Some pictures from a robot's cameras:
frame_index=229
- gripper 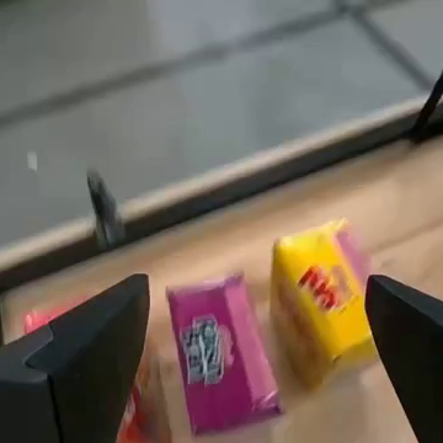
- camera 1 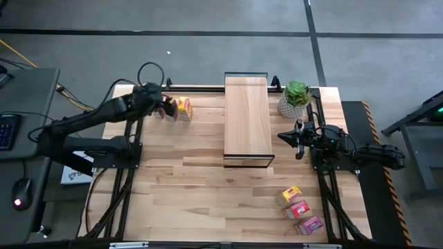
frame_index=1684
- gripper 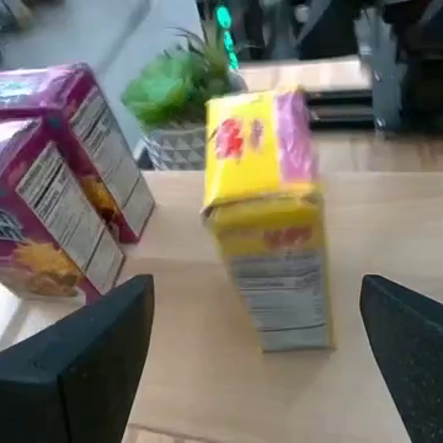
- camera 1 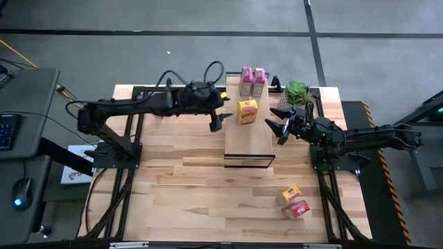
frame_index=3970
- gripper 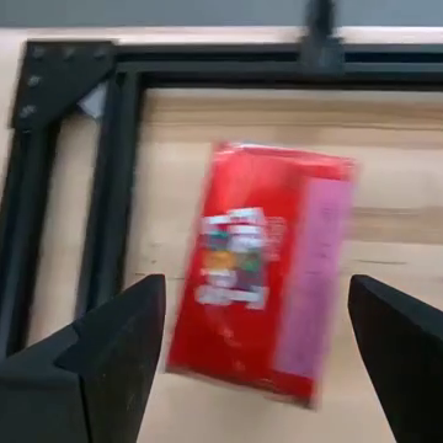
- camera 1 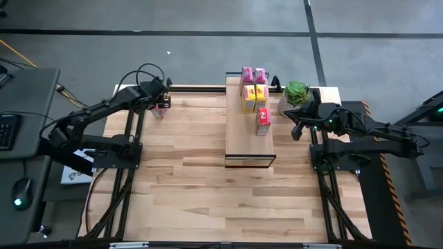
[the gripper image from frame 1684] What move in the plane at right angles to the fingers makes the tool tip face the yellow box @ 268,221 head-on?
0.1 inches to the right and 0.4 inches up.
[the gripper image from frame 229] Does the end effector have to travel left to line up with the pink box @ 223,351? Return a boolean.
true
